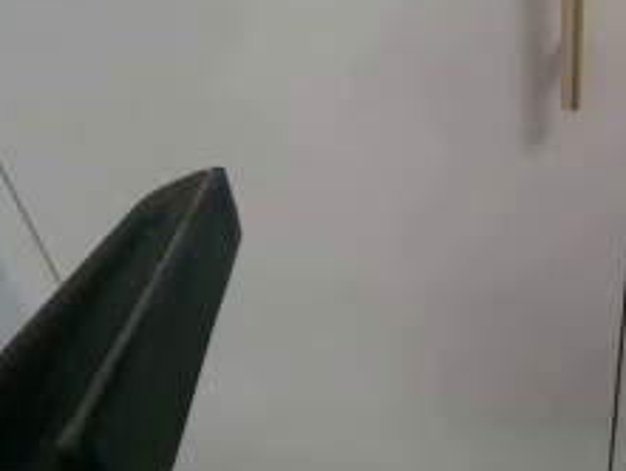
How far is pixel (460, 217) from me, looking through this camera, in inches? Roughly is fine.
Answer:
Depth: 21 in.
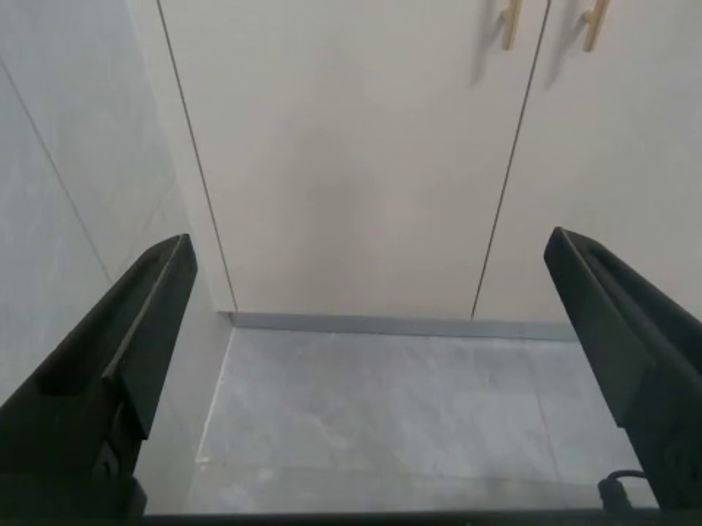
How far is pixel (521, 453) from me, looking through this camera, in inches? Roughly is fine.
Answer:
Depth: 29 in.
